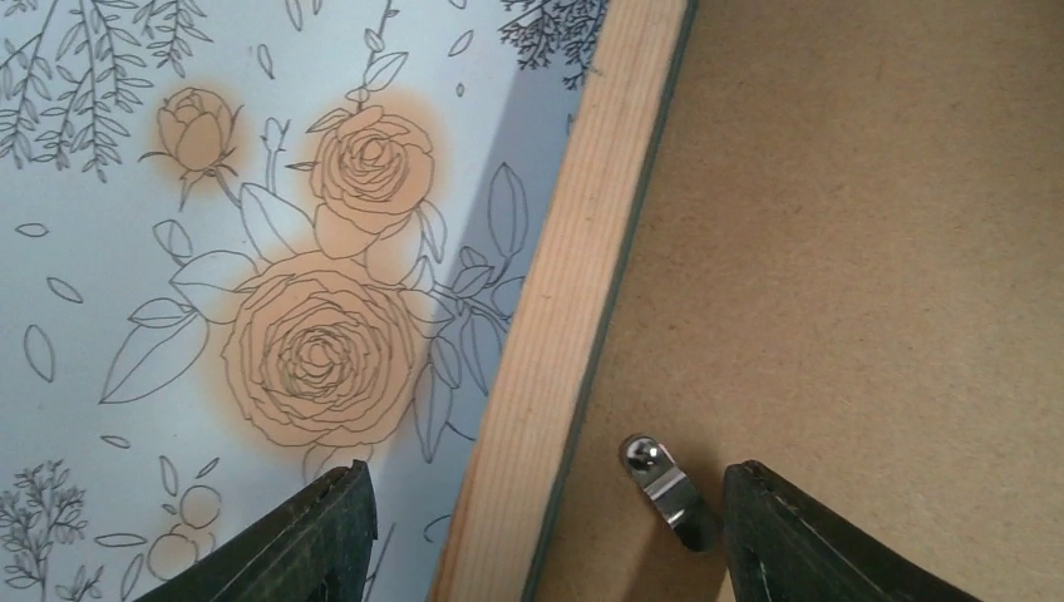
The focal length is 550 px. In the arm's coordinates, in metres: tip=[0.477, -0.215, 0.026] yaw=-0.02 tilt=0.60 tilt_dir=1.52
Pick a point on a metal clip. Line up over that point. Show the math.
Metal clip: at (655, 473)
Where the gripper would land: (544, 495)
Offset right in the picture: about 0.021 m
Offset up in the picture: about 0.003 m
Picture right, in the arm's axes = (cos(yaw), sin(yaw)) = (cos(-0.02), sin(-0.02)) = (1.000, -0.020)
Picture up, in the arm's axes = (-sin(yaw), cos(yaw)) = (0.020, 1.000)
Move = offset right * picture right + offset up * picture up = 0.021 * (1.000, -0.020) + 0.003 * (0.020, 1.000) = (0.021, 0.003) m
Goal = tip + move = (0.477, -0.215) + (0.021, 0.003) = (0.498, -0.212) m
Length of the move = sqrt(0.021^2 + 0.003^2) = 0.021 m
Lined up before the move (within 0.02 m)? 0.021 >= 0.02, so no
